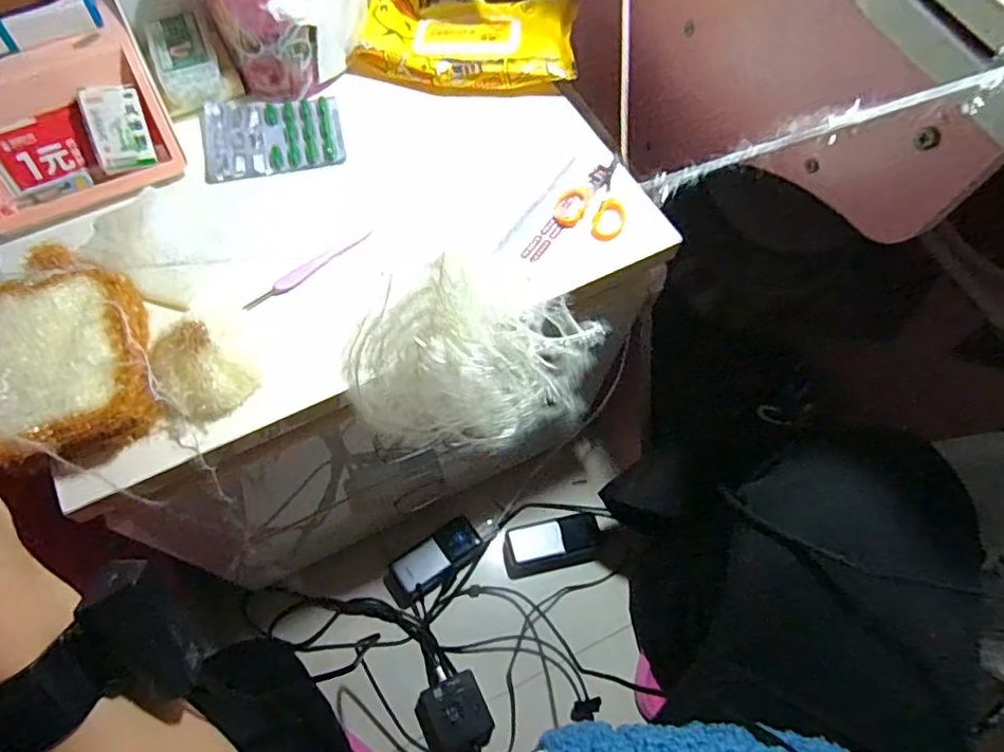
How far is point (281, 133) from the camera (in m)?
0.515
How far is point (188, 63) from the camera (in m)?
0.497
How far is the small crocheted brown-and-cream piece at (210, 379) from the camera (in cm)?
40.8
